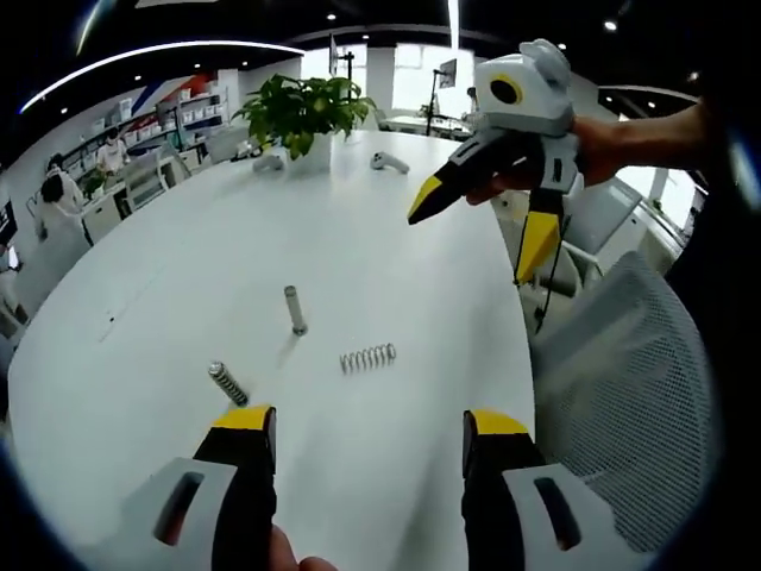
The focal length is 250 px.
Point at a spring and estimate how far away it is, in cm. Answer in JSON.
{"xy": [378, 356], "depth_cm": 24.0}
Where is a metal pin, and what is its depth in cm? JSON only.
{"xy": [291, 297], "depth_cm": 22.2}
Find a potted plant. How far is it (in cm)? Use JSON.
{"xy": [297, 112], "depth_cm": 50.9}
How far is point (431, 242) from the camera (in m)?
0.40
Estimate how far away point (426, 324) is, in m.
0.27
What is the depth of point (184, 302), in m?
0.28
